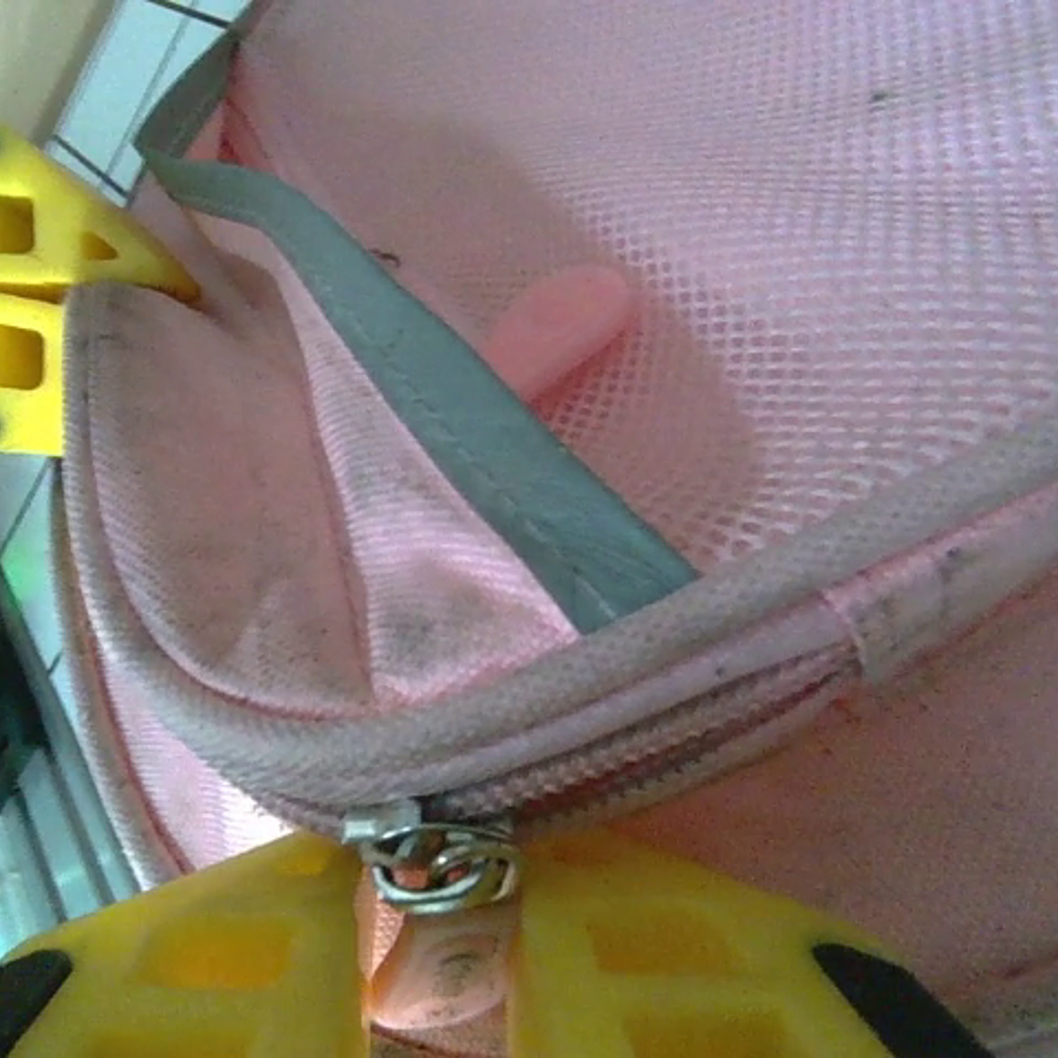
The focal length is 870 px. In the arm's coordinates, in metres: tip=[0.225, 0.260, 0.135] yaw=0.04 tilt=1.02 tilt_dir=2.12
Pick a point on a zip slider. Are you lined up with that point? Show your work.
Zip slider: at (450, 876)
Spot straight below the gripper: (804, 862)
Offset right in the image ≈ 0.014 m, after correcting for the viewing angle (in raw pixels, the point is left of the landing spot)
Offset up in the image ≈ -0.002 m
Image right, in the arm's axes = (cos(yaw), sin(yaw)) = (cos(0.04), sin(0.04)) = (0.999, 0.040)
Image up, in the arm's axes = (-sin(yaw), cos(yaw)) = (-0.040, 0.999)
Move = offset right · image right + offset up · image up = 0.014 · (0.999, 0.040) + (-0.002) · (-0.040, 0.999) = (0.014, -0.001) m
Goal = tip + move = (0.225, 0.260) + (0.014, -0.001) = (0.239, 0.259) m
Length of the move = √(0.014² + (-0.001)²) = 0.014 m
Lined up (within 0.02 m)? 0.014 < 0.02, so yes
